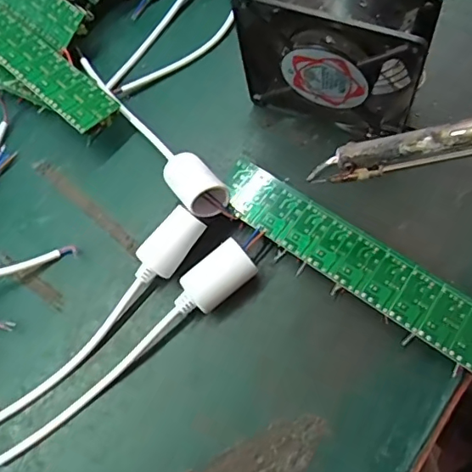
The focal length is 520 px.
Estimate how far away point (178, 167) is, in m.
0.37
